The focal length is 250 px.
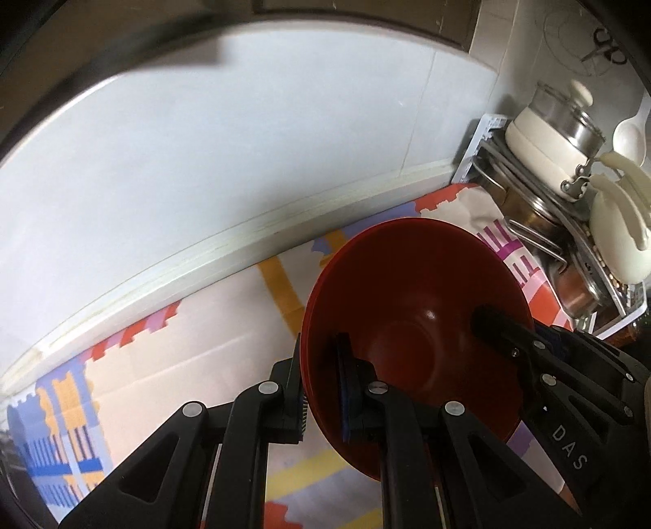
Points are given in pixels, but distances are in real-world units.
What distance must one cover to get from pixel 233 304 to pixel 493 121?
45.4 cm

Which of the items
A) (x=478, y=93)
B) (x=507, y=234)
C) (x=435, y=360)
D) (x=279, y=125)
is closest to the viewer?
(x=435, y=360)

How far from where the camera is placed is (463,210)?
366 mm

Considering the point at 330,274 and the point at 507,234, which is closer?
the point at 330,274

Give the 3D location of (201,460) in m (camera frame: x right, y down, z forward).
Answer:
(-0.035, 0.054, 0.052)

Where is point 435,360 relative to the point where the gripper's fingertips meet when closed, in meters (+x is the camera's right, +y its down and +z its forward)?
(0.073, 0.019, 0.013)

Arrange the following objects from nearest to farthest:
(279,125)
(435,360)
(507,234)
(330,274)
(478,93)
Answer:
(330,274)
(435,360)
(279,125)
(478,93)
(507,234)

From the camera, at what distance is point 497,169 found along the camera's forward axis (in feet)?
0.950

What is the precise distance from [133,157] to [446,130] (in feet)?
1.244

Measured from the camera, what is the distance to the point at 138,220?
0.163 m

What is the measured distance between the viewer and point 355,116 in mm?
206

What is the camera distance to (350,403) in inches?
2.86

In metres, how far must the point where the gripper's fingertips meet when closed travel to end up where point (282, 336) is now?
0.128

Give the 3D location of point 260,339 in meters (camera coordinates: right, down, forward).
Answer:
(-0.063, 0.064, 0.244)

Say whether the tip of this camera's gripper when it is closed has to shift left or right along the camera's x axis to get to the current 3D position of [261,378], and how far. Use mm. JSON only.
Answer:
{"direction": "left", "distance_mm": 60}

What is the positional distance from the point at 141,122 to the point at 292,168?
0.477 feet

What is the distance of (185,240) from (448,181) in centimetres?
41.7

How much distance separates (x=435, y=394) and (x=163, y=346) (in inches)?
10.17

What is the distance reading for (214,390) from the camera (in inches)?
8.41

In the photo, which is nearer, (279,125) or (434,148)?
(279,125)

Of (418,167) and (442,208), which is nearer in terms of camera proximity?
(418,167)

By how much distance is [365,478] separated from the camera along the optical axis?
0.180 meters

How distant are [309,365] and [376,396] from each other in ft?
0.085

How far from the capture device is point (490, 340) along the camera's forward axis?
0.111 m

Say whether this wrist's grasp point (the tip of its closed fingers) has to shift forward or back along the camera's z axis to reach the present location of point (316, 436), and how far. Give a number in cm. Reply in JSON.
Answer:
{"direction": "forward", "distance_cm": 7.2}

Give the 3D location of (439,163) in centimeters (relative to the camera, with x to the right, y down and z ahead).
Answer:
(19.3, -18.7, 35.2)

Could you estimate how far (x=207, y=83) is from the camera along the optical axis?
4.50 inches
